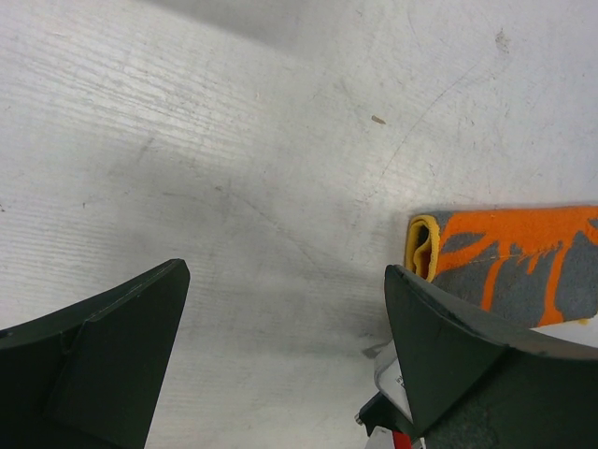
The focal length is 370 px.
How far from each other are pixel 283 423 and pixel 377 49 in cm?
28.7

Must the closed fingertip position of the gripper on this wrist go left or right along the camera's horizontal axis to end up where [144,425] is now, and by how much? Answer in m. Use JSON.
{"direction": "left", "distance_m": 0.042}

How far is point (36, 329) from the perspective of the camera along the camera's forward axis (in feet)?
0.256

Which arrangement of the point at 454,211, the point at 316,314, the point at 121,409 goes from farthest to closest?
the point at 454,211
the point at 316,314
the point at 121,409

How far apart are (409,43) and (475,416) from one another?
256mm

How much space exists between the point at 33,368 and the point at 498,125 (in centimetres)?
34.4

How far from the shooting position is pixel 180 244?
0.229m

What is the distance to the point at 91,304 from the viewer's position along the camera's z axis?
9.6 cm

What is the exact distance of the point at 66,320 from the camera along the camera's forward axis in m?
0.085

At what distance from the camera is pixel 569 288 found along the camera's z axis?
36.6 cm

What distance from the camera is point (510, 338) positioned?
0.075m

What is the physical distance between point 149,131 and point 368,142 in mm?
146

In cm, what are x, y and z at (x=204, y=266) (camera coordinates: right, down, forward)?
(-6.0, 2.4, 23.8)

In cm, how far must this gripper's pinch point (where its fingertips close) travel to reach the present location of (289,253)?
10.9

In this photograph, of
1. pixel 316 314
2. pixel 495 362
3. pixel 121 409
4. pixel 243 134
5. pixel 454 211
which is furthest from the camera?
pixel 454 211

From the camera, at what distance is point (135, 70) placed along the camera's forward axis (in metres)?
0.200

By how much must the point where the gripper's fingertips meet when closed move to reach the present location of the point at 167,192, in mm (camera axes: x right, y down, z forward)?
(-73, -39, 71)

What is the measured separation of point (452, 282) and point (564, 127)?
187 mm

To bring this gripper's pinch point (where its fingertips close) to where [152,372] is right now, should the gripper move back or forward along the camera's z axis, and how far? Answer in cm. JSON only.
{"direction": "back", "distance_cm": 3.2}

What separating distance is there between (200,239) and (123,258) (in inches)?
1.81

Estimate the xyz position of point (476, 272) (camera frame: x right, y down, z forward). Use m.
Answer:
(0.154, 0.038, 0.313)

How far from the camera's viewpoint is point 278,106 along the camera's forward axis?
0.234 metres

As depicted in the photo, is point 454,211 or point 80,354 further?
point 454,211

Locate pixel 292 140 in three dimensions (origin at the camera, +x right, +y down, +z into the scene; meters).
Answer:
(-0.003, -0.058, 0.243)

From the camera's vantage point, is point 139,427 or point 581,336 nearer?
point 139,427

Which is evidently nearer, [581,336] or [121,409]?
[121,409]

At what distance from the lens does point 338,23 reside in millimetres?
237
